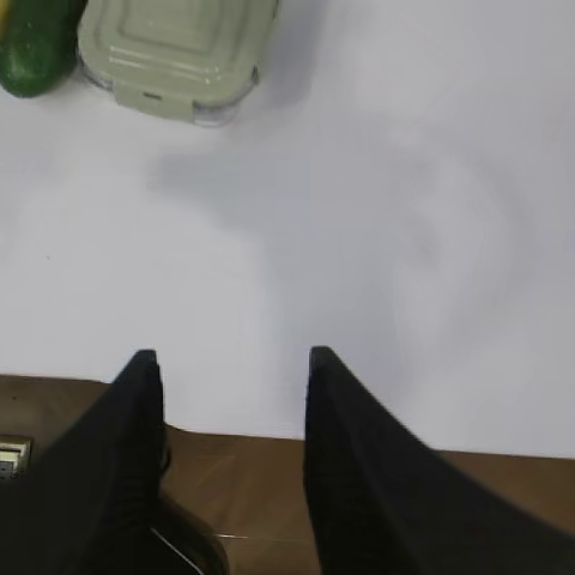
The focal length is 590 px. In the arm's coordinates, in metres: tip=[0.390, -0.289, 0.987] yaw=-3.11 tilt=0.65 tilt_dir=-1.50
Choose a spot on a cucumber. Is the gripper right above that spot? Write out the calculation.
Cucumber: at (36, 56)
Where the gripper would land: (237, 393)
Gap right in the image ≈ -0.116 m
Gap up in the image ≈ 0.198 m
Image right, in the arm's axes = (cos(yaw), sin(yaw)) = (cos(-3.11), sin(-3.11)) = (-1.000, -0.032)
Image up, in the arm's axes = (-sin(yaw), cos(yaw)) = (0.032, -1.000)
Move = gap right × image right + gap up × image up = -0.116 × (-1.000, -0.032) + 0.198 × (0.032, -1.000) = (0.122, -0.194) m
Target = tip + move = (0.390, -0.289) + (0.122, -0.194) = (0.512, -0.483) m
Distance to move = √(0.122² + (-0.194)²) = 0.229 m
Lined up (within 0.02 m)? 0.229 ≥ 0.02, so no
